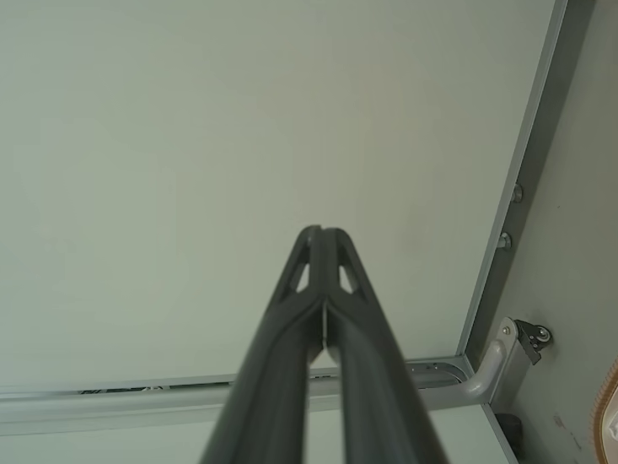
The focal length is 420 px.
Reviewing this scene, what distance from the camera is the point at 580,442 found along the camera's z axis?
692 mm

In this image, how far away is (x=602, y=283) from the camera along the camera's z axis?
2.053ft

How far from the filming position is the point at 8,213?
65.9cm

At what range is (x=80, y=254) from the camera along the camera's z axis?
71.8 centimetres

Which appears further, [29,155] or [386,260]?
[386,260]

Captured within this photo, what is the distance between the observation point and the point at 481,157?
2.293 ft

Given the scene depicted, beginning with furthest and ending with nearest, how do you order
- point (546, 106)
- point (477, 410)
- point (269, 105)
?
point (477, 410), point (546, 106), point (269, 105)

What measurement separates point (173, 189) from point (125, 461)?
1.629ft

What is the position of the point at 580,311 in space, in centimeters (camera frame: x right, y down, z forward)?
(44.4, 13.0, 67.7)

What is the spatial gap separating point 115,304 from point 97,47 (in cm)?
46.1

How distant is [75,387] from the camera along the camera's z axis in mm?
899

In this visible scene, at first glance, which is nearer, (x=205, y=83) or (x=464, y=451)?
(x=205, y=83)

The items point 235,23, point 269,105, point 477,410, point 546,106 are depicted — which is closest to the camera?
point 235,23

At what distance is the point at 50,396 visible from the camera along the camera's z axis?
86.2 cm

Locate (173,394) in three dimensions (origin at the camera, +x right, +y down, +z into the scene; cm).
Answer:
(-27.6, 33.0, 86.0)

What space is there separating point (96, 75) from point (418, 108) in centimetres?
48.1

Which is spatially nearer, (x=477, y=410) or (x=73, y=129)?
(x=73, y=129)

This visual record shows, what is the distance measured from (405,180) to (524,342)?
0.36 metres

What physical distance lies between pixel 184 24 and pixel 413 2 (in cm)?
32.1

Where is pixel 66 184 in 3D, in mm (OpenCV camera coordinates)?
(-384, -75, 646)

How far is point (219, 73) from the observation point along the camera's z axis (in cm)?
58.8

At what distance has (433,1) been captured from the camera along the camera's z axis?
1.831 ft

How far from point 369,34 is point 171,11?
10.89 inches
